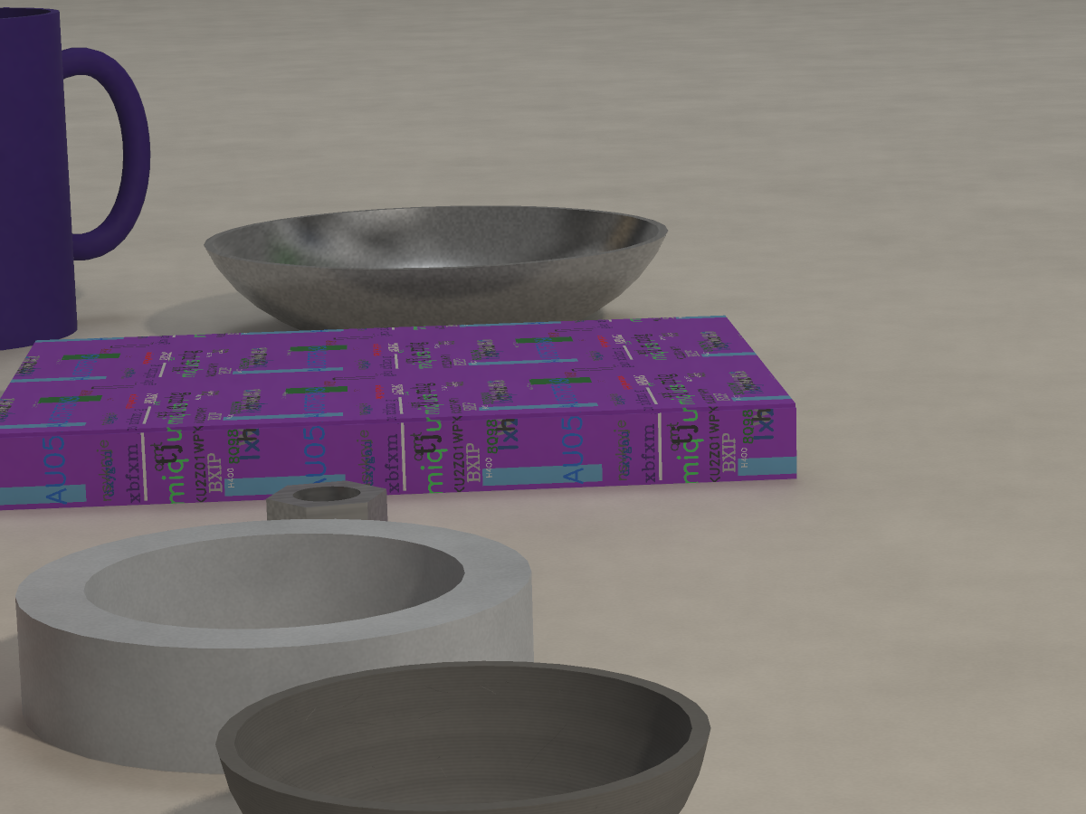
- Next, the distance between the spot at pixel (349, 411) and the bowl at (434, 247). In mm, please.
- ~303 millimetres
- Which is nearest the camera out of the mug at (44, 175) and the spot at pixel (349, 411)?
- Closer: the spot at pixel (349, 411)
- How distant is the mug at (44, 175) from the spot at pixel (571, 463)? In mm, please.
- About 314 millimetres, straight-line.
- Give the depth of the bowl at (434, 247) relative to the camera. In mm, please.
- Approximately 1070 millimetres.
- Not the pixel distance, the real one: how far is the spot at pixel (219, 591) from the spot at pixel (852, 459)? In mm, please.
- It comes to 231 millimetres.
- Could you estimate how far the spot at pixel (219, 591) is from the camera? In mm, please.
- That's 620 millimetres.
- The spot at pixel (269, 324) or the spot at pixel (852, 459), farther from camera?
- It would be the spot at pixel (269, 324).
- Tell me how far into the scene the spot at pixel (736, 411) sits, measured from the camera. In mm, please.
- Roughly 766 millimetres.
